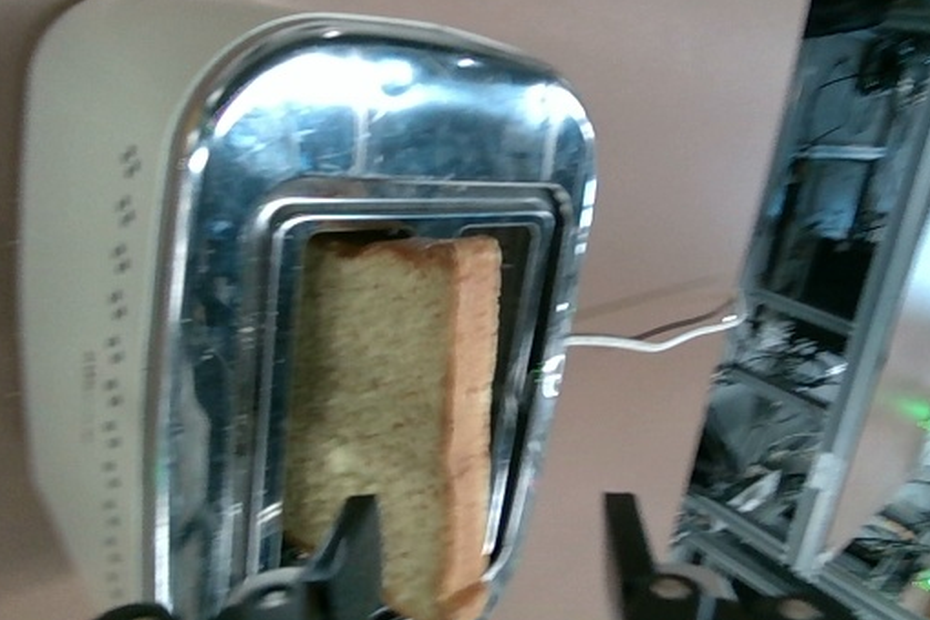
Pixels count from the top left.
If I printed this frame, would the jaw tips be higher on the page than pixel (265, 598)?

yes

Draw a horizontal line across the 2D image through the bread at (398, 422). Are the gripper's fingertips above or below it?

below

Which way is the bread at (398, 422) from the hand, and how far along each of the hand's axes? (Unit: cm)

2.8 to the left, 1.4 up, 3.3 forward

